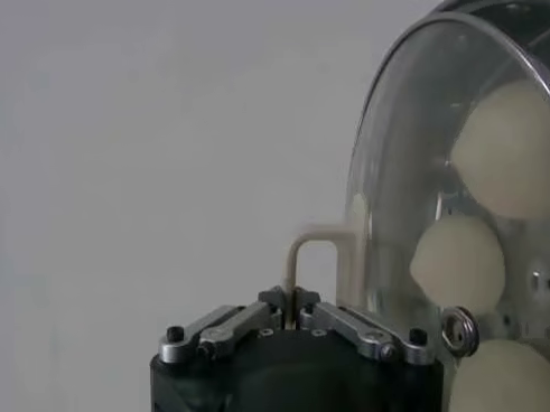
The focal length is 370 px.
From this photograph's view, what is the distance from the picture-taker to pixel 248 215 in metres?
0.524

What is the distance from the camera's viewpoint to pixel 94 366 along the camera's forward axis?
1.746 ft

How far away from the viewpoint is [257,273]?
0.530m

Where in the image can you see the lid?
(399, 168)

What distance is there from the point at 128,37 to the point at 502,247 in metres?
0.517

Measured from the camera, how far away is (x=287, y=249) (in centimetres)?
53.0

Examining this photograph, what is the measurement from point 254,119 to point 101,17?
26.1 centimetres

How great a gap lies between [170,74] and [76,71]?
0.446ft

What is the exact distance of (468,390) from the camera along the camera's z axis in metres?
0.225

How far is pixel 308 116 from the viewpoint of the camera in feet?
1.707

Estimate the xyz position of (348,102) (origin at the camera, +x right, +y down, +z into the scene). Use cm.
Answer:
(10.4, -14.6, 52.2)

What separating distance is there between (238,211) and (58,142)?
27.5 centimetres

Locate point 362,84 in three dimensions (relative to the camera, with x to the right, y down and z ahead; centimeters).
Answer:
(12.3, -17.1, 52.3)

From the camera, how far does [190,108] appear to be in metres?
0.513

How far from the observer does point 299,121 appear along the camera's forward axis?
1.705 ft
